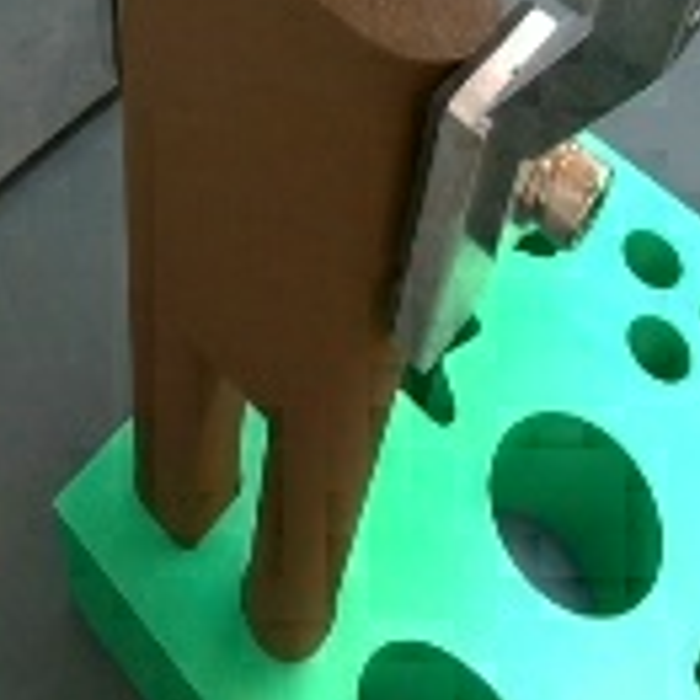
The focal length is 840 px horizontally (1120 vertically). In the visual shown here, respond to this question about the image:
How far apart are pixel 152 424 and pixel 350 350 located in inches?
3.19

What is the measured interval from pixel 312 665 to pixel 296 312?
0.346 ft

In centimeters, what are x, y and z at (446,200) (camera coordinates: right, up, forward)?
(1.3, 1.5, 11.6)

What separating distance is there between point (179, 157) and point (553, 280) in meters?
0.189

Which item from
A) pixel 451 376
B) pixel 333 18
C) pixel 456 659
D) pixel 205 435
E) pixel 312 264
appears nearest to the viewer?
pixel 333 18

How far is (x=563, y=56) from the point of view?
10.4 cm

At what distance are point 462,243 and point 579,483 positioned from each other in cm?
19.1

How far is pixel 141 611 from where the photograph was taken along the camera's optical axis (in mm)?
225

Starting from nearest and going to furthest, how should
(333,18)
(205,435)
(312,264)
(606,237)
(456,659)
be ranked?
(333,18)
(312,264)
(205,435)
(456,659)
(606,237)

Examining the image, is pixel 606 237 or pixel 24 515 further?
pixel 606 237

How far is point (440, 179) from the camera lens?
11.4cm

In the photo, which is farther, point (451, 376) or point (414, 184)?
point (451, 376)

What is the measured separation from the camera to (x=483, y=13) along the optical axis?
0.116 metres

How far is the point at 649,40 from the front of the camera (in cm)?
9.7

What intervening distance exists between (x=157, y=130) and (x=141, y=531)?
114 mm

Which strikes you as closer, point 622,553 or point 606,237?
point 622,553

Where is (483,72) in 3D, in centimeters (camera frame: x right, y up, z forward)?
(1.7, 2.7, 11.0)

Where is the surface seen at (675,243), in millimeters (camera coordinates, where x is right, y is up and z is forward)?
(118, 30, 327)

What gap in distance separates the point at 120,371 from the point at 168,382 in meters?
0.133

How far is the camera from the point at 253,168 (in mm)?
137

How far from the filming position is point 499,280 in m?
0.303

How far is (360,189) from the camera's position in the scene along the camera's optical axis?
0.124 meters

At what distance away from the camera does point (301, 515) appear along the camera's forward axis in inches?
7.14
